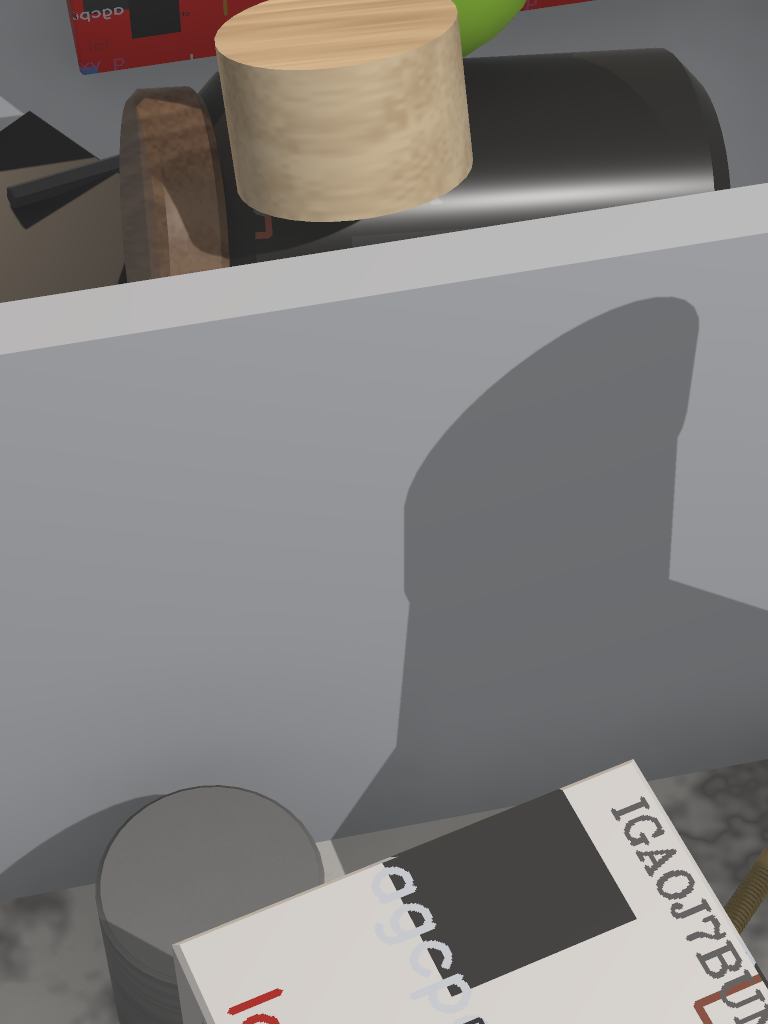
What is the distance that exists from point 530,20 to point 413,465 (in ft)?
0.914

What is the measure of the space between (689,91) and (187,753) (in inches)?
7.31

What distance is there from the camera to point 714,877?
53.8cm

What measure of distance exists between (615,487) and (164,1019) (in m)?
0.133

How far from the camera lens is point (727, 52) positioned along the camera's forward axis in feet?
2.250

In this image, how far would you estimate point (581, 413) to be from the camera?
445 millimetres

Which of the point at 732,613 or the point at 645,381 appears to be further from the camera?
the point at 732,613

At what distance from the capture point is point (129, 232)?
1.910 ft

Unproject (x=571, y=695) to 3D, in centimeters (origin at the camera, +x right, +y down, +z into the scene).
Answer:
(3.8, 3.7, 51.8)

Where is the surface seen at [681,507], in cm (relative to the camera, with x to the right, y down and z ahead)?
(5.5, -0.1, 47.4)

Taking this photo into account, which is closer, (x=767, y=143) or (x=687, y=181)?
(x=687, y=181)

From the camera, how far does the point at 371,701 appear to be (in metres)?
0.504

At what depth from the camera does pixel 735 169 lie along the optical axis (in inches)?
25.97

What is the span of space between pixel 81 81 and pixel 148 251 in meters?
0.142

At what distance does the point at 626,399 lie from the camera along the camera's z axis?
0.445 metres

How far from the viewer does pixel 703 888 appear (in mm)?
326

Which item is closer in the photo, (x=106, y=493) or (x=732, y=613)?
(x=106, y=493)
